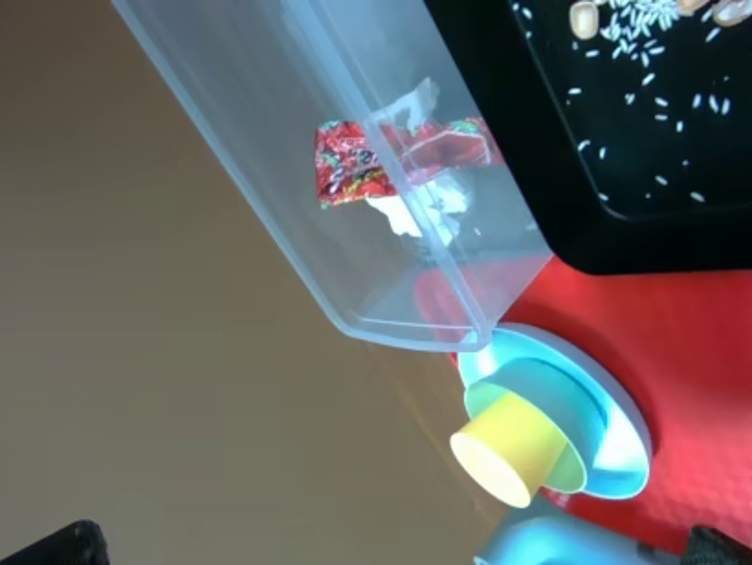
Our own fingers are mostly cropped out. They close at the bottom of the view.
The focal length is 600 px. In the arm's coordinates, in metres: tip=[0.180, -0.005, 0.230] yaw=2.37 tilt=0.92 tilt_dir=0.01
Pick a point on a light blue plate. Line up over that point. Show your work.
Light blue plate: at (615, 470)
Spot straight below the gripper: right of the image
Offset right in the image ≈ 0.039 m (measured in the arm's xy plane; from this camera angle, the point appears left of the landing spot)
Offset up in the image ≈ -0.366 m
Image right, in the arm's axes = (cos(yaw), sin(yaw)) = (cos(2.37), sin(2.37)) = (-0.717, 0.697)
Image up, in the arm's axes = (-sin(yaw), cos(yaw)) = (-0.697, -0.717)
Move = offset right * image right + offset up * image up = 0.039 * (-0.717, 0.697) + (-0.366) * (-0.697, -0.717) = (0.227, 0.290) m
Goal = tip + move = (0.180, -0.005) + (0.227, 0.290) = (0.407, 0.285) m
Distance to move = sqrt(0.227^2 + 0.290^2) = 0.368 m
Lined up to begin with (within 0.02 m)? 0.368 >= 0.02, so no
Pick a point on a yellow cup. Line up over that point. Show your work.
Yellow cup: at (510, 443)
Spot straight below the gripper: right of the image
Offset right in the image ≈ -0.030 m
Offset up in the image ≈ -0.315 m
Image right, in the arm's axes = (cos(yaw), sin(yaw)) = (cos(2.37), sin(2.37)) = (-0.717, 0.697)
Image up, in the arm's axes = (-sin(yaw), cos(yaw)) = (-0.697, -0.717)
Move = offset right * image right + offset up * image up = -0.030 * (-0.717, 0.697) + (-0.315) * (-0.697, -0.717) = (0.241, 0.205) m
Goal = tip + move = (0.180, -0.005) + (0.241, 0.205) = (0.421, 0.200) m
Distance to move = sqrt(0.241^2 + 0.205^2) = 0.316 m
Lined up to begin with (within 0.02 m)? 0.316 >= 0.02, so no
